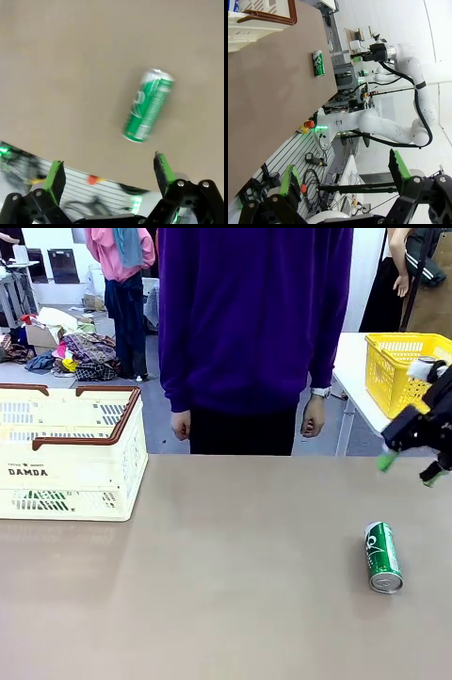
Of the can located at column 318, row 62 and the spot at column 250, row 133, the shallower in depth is the spot at column 250, row 133.
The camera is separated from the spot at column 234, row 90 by 38.4 centimeters.
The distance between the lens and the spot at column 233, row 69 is 38.1 centimeters.
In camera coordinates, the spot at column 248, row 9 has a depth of 19.5 centimeters.
